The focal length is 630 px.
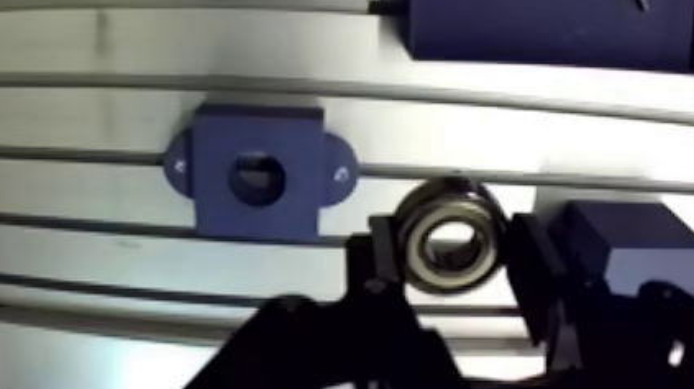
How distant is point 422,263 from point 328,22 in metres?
0.214

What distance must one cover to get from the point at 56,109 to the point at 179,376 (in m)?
0.208

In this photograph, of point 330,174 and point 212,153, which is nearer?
point 212,153

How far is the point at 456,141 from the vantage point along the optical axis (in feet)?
1.250

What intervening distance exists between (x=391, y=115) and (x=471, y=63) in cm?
6.4

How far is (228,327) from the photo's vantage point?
431 millimetres

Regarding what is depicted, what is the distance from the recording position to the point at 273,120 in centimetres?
34.9

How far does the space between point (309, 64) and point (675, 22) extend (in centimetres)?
23.0

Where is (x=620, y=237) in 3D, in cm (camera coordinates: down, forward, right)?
(2.6, 34.6, 16.1)

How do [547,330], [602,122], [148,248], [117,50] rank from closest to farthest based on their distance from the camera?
[547,330] < [117,50] < [602,122] < [148,248]

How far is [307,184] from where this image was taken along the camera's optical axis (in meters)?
0.363

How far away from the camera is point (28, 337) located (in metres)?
0.420

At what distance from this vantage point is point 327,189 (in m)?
0.380

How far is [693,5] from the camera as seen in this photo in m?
0.340

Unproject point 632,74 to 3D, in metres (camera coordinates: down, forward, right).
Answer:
(-0.075, 0.365, 0.181)

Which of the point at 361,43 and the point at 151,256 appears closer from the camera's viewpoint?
the point at 361,43

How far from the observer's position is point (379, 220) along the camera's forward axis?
170 mm

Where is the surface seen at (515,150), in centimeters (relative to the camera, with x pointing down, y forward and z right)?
(-2.7, 38.4, 10.6)

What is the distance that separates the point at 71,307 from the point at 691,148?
45.4cm

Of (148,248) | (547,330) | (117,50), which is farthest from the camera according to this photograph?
(148,248)

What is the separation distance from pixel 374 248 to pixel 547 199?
27.1 cm

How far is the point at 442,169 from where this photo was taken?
0.390 metres

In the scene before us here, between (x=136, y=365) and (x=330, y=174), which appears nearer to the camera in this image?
(x=330, y=174)
